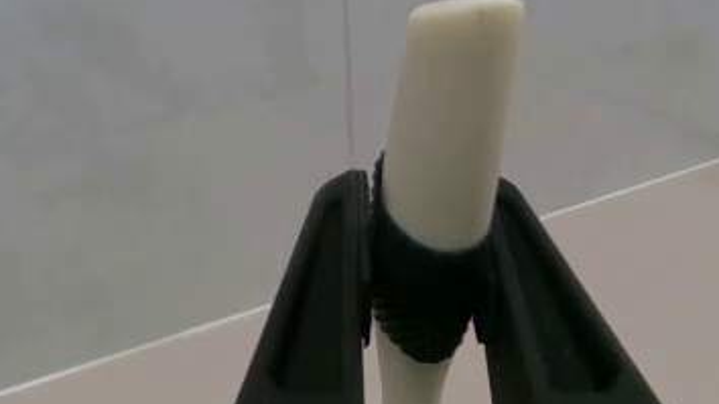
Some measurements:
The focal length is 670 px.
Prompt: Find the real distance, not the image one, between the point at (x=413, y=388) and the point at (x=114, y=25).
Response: 15.0 in

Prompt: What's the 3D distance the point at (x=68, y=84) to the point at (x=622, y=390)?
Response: 16.9 in

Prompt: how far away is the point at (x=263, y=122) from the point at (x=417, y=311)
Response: 16.6 in

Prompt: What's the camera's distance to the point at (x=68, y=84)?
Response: 17.0 in

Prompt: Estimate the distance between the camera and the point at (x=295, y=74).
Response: 19.8 in

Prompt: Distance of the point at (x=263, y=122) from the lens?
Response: 20.0 in

